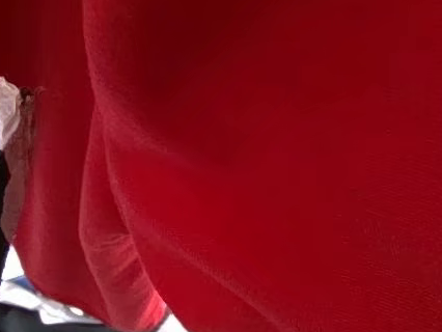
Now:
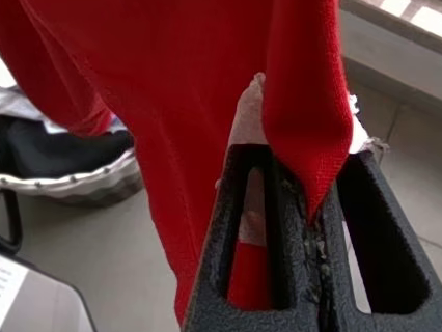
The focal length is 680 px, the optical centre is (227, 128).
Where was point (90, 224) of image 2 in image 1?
out of view
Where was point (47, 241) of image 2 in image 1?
out of view
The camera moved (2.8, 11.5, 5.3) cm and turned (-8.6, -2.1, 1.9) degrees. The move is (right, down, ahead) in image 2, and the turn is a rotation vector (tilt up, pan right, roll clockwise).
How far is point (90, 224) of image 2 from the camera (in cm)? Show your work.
Same point in image 1: out of view, so can't triangulate
Depth by eye ~ 109.2 cm
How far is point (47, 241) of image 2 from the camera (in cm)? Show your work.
Same point in image 1: out of view, so can't triangulate
Depth by eye ~ 107.8 cm
